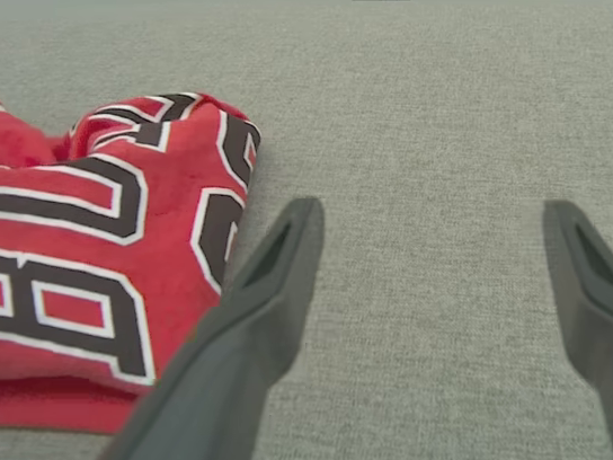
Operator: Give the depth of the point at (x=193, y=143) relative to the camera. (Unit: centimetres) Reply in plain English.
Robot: The point at (x=193, y=143) sits 21.1 centimetres from the camera.
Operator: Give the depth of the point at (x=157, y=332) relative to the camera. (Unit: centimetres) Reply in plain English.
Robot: The point at (x=157, y=332) sits 17.2 centimetres from the camera.
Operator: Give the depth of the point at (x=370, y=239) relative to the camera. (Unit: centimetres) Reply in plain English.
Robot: The point at (x=370, y=239) sits 21.4 centimetres from the camera.
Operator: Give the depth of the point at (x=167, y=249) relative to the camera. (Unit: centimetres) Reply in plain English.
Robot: The point at (x=167, y=249) sits 18.6 centimetres from the camera.
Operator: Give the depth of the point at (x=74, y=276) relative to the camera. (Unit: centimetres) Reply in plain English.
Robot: The point at (x=74, y=276) sits 17.5 centimetres from the camera.
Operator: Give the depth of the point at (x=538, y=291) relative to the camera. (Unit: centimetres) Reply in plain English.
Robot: The point at (x=538, y=291) sits 18.2 centimetres from the camera.
